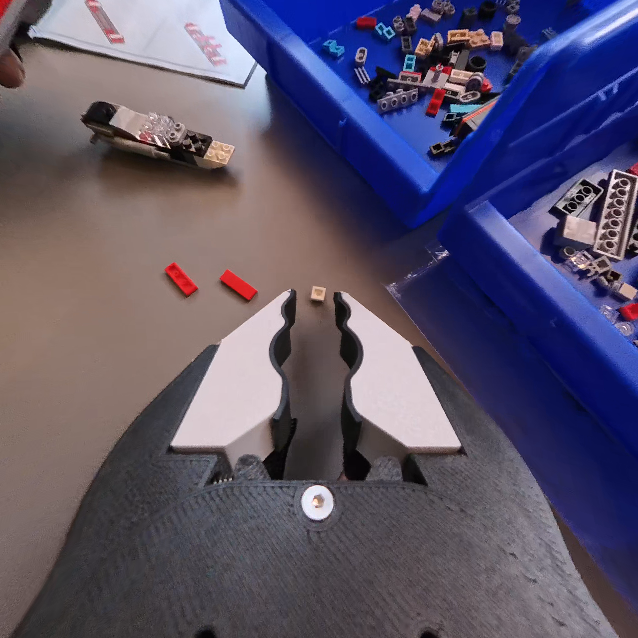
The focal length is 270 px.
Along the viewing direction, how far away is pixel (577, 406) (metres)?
0.143
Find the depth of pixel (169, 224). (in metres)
0.181
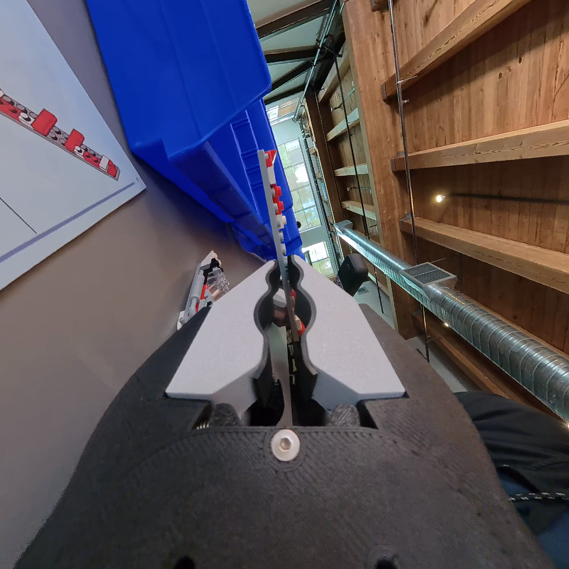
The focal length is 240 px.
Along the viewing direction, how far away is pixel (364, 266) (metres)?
0.358
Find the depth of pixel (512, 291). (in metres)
3.204
